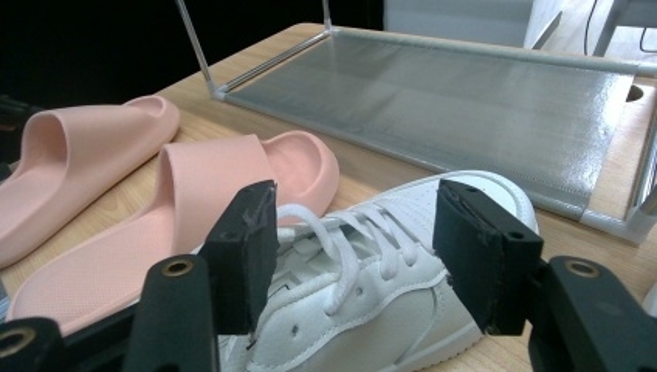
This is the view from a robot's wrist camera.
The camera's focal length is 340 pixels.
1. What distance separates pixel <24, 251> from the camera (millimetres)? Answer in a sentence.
Relative to the camera, pixel <24, 251> sits at a depth of 297 millimetres.
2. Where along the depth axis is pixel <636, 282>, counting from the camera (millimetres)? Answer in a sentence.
The z-distance from the camera to pixel <636, 282> is 205 millimetres.
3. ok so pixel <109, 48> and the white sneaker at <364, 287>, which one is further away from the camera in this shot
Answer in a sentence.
Between pixel <109, 48> and the white sneaker at <364, 287>, the one lying at greater depth is pixel <109, 48>.
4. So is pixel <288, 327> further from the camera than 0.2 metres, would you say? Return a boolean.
false
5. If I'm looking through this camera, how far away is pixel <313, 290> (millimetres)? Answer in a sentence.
The range from the camera to pixel <313, 290> is 124 millimetres.
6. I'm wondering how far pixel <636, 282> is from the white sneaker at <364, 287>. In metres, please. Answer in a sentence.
The white sneaker at <364, 287> and pixel <636, 282> are 0.189 metres apart.
